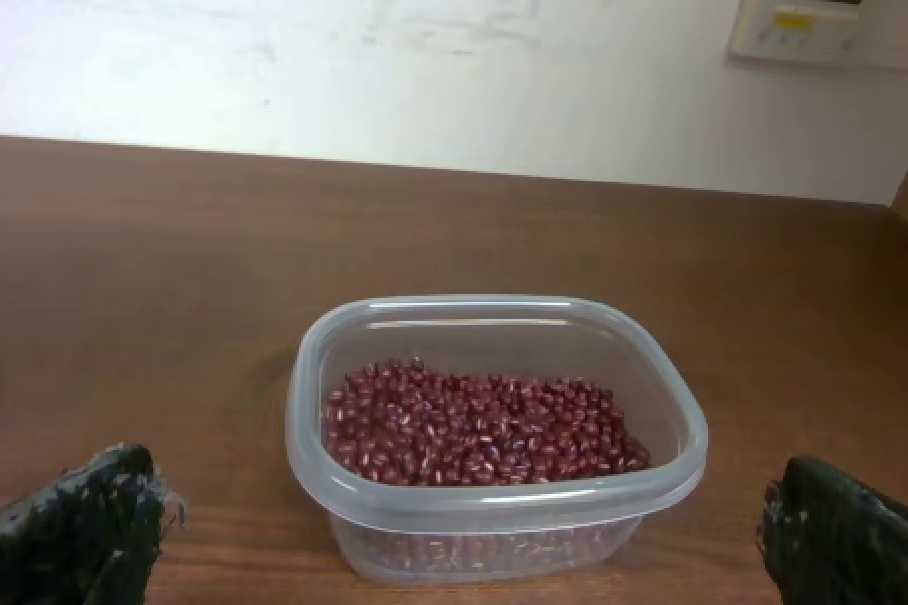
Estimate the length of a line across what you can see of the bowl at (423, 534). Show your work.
Physical size ≈ 15.7 cm
Edge pixels: (286, 440), (706, 440)
Size in the image = 706 - 286 = 420 px
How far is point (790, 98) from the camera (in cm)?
63.5
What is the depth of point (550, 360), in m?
0.321
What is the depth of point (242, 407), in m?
0.329
